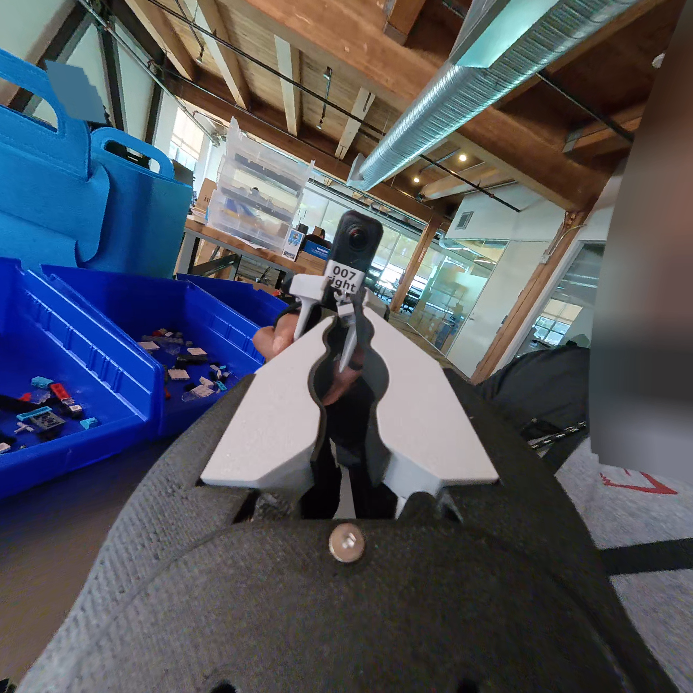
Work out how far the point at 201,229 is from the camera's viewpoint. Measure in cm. 145.0 centimetres.
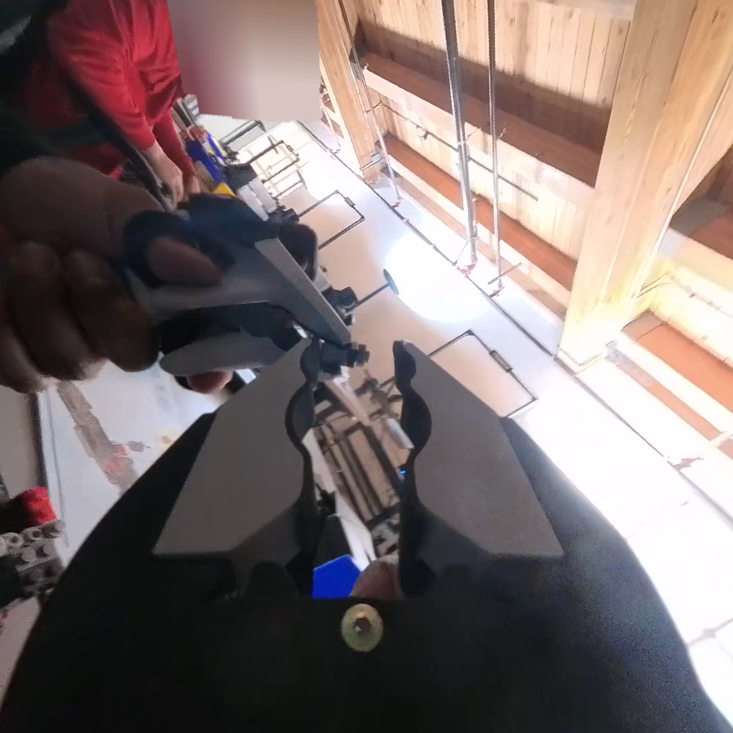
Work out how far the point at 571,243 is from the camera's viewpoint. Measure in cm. 383.7 centimetres.
